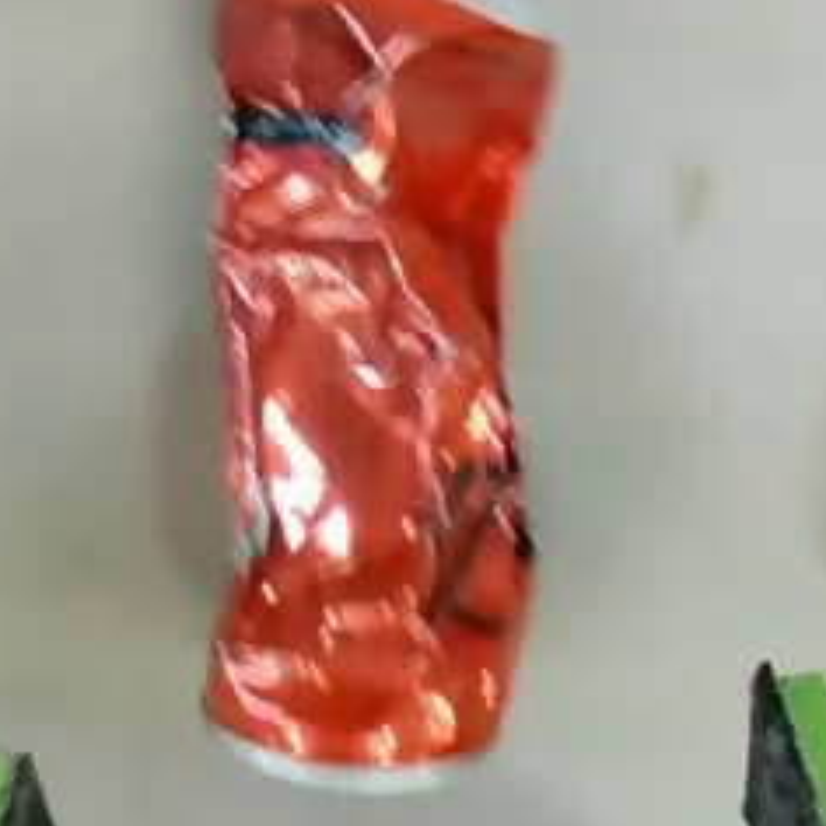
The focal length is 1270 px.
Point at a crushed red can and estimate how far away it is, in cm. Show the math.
Position in the image: (376, 358)
Edge pixels: (220, 354), (500, 358)
Apparent size = √((500 − 220)² + (358 − 354)²) = 280 px
Actual size ≈ 4.2 cm
Depth = focal length × actual size ÷ apparent size = 1270 × 4.2 ÷ 280 = 19.1 cm
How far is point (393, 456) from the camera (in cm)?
18.7
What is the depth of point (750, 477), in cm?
23.5
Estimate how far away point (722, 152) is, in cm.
22.2
